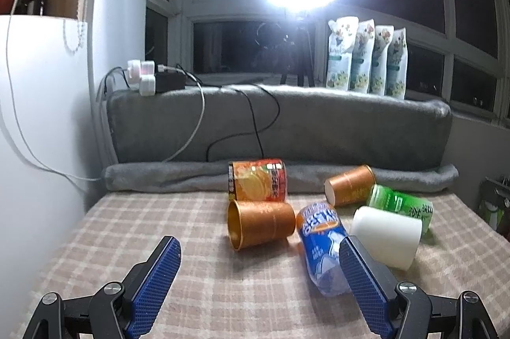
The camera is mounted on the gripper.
Estimate depth: the grey cushion.
Options: 18 centimeters | 29 centimeters | 47 centimeters | 11 centimeters
47 centimeters
Estimate the distance from the camera to the rolled grey blanket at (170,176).
Options: 21 centimeters | 45 centimeters | 99 centimeters | 10 centimeters
45 centimeters
Tell me if the gold cup at (261,223) is wider than 4 centimeters.
Options: Yes | No
Yes
Say which is more distant from the camera: the orange printed cup at (259,178) or the gold cup at (261,223).
Options: the gold cup | the orange printed cup
the orange printed cup
Could you figure out which of the green cup at (403,206) and the white cup at (387,237) is farther away?
Options: the green cup | the white cup
the green cup
Find the depth of the checked cloth.
Options: 91 centimeters | 58 centimeters | 37 centimeters | 24 centimeters
24 centimeters
